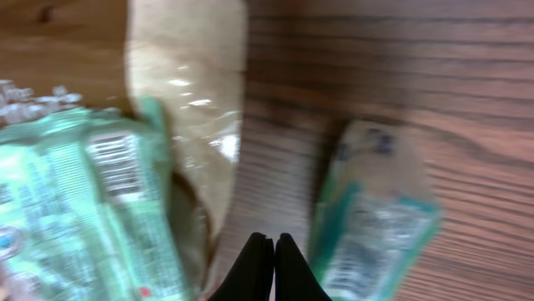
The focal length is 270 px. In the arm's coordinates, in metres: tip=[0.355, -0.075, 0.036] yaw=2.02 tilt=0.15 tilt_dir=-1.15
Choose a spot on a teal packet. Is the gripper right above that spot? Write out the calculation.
Teal packet: at (375, 226)
Going straight down, the gripper lands at: (278, 182)
Offset right in the picture ≈ 0.031 m
Offset up in the picture ≈ 0.023 m, after correcting for the viewing angle (in raw pixels, the point is below the landing spot)
Picture right, in the arm's axes = (cos(yaw), sin(yaw)) = (cos(2.02), sin(2.02)) = (-0.434, 0.901)
Picture up, in the arm's axes = (-sin(yaw), cos(yaw)) = (-0.901, -0.434)
Move = offset right × picture right + offset up × picture up = 0.031 × (-0.434, 0.901) + 0.023 × (-0.901, -0.434) = (-0.034, 0.018) m
New position = tip + move = (0.355, -0.075) + (-0.034, 0.018) = (0.321, -0.057) m
Length of the move = √((-0.034)² + 0.018²) = 0.038 m
Lined up (within 0.02 m)? 0.038 ≥ 0.02, so no
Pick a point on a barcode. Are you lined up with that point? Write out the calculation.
Barcode: at (113, 150)
Going straight down, the gripper lands at: (278, 182)
Offset right in the picture ≈ -0.060 m
Offset up in the picture ≈ 0.027 m
Picture right, in the arm's axes = (cos(yaw), sin(yaw)) = (cos(2.02), sin(2.02)) = (-0.434, 0.901)
Picture up, in the arm's axes = (-sin(yaw), cos(yaw)) = (-0.901, -0.434)
Move = offset right × picture right + offset up × picture up = -0.060 × (-0.434, 0.901) + 0.027 × (-0.901, -0.434) = (0.002, -0.066) m
New position = tip + move = (0.355, -0.075) + (0.002, -0.066) = (0.357, -0.141) m
Length of the move = √(0.002² + (-0.066)²) = 0.066 m
Lined up (within 0.02 m)? 0.066 ≥ 0.02, so no
